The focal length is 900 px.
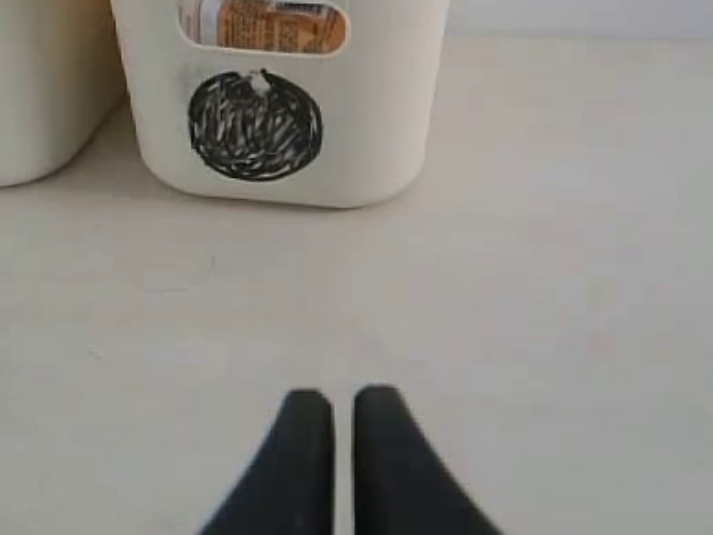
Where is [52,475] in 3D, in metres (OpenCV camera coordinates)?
(-0.112, 0.076, 0.340)

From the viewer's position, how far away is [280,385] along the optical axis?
1.243 ft

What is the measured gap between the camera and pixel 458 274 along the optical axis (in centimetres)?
44.0

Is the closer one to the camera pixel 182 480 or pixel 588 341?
pixel 182 480

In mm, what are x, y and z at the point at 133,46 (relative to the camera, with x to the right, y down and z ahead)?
(-107, -106, 428)

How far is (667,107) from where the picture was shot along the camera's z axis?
584mm

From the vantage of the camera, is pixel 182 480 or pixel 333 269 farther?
pixel 333 269

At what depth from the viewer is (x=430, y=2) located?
411mm

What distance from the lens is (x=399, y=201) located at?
0.490 m

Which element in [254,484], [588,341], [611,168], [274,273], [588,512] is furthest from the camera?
[611,168]

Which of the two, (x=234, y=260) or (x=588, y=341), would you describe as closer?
(x=588, y=341)

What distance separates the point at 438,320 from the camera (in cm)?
41.4

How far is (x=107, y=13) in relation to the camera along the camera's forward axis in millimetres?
496

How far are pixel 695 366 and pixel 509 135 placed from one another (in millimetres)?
203

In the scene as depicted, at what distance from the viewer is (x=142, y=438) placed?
35.4 cm

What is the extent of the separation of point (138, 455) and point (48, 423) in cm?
4.1

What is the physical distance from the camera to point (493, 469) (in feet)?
1.145

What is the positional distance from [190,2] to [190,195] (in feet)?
0.368

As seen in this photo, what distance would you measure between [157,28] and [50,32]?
69 mm

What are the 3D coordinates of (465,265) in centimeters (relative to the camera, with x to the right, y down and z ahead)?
(5.4, -0.1, 44.7)

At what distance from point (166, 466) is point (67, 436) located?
0.042 meters

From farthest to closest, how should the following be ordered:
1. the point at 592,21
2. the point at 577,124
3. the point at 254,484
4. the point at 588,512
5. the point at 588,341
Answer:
the point at 592,21 → the point at 577,124 → the point at 588,341 → the point at 588,512 → the point at 254,484

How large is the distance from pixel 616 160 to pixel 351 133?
0.178m
